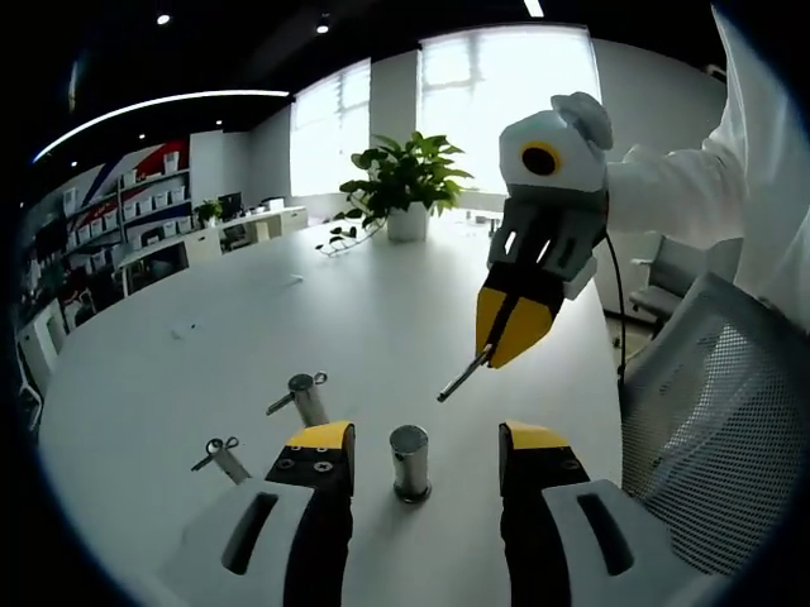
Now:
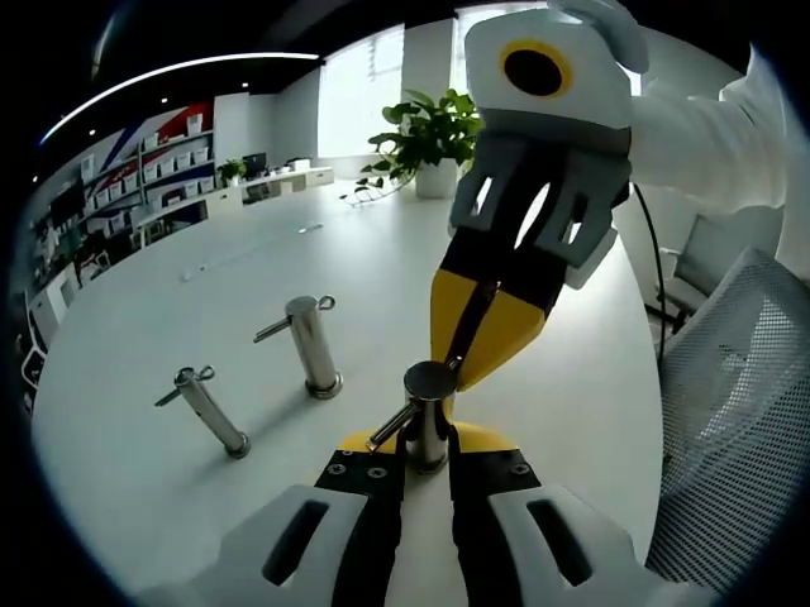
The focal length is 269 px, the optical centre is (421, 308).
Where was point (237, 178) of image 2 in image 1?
[214, 219]
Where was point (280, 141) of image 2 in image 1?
[254, 180]
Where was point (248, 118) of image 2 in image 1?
[223, 156]
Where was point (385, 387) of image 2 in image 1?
[374, 435]
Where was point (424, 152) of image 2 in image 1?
[393, 198]
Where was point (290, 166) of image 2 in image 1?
[265, 206]
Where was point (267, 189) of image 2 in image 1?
[243, 229]
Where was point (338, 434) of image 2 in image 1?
hidden
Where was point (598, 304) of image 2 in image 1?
[562, 337]
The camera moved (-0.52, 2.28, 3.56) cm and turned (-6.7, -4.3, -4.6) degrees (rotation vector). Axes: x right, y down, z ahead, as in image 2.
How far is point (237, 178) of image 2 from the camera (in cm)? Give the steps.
In image 1: (214, 219)
Lens distortion: too large to triangulate
Estimated depth ≈ 233.6 cm
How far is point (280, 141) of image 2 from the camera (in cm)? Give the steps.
In image 1: (254, 180)
Lens distortion: too large to triangulate
Estimated depth ≈ 389.8 cm
